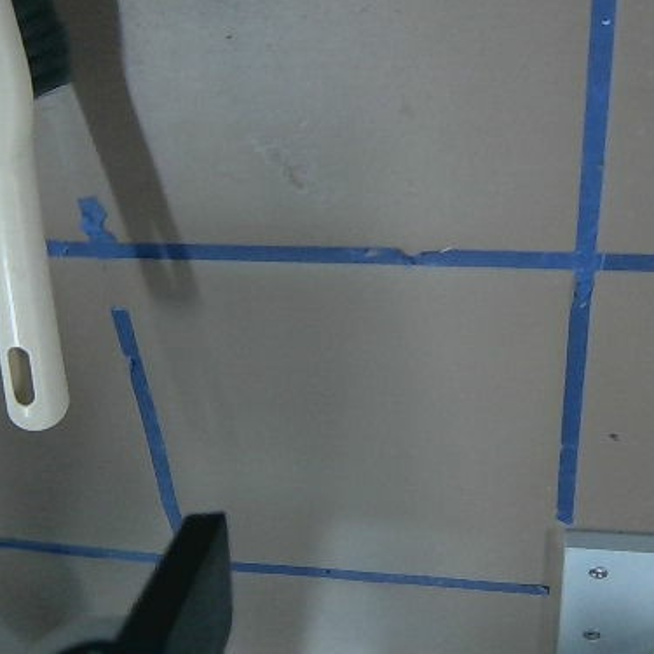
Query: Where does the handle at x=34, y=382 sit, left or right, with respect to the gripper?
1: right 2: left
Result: 2
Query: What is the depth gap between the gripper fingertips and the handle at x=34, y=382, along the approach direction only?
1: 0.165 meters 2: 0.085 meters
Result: 1
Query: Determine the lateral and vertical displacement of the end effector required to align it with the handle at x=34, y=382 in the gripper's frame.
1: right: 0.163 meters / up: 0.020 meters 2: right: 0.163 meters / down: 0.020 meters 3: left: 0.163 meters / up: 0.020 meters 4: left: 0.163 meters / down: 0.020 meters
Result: 4
